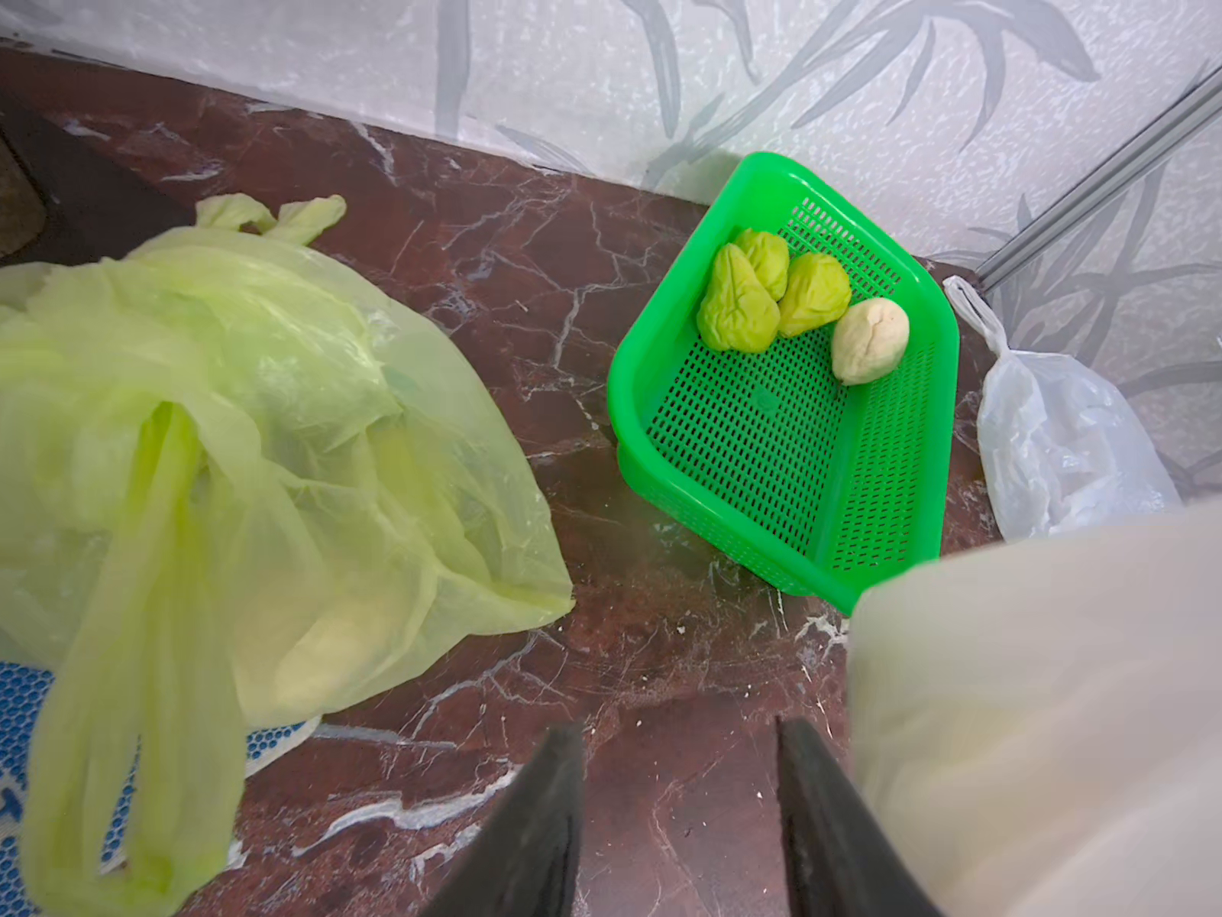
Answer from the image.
- The cream pear — how wide is it in reality in millimeters? Digits only.
= 75
- What is the depth value of the green basket in millimeters? Digits only.
= 316
- How far back from the lens is the cream pear in millimeters? Digits only.
= 514
- Find the distance between the knotted yellow-green bag and the camera. (Unit: millimeters) Digits only.
= 150
